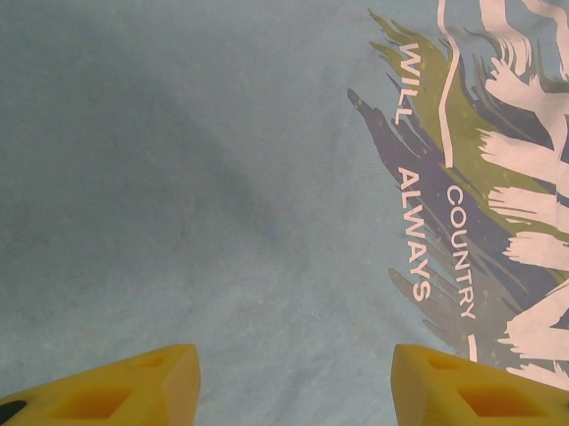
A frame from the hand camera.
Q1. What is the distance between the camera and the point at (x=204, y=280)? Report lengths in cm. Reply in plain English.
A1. Estimated at 14.9 centimetres.

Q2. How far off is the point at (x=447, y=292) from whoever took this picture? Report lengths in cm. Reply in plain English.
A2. Maybe 19.9 centimetres.

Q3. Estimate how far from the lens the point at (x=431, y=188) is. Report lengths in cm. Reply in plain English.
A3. Estimated at 20.0 centimetres.

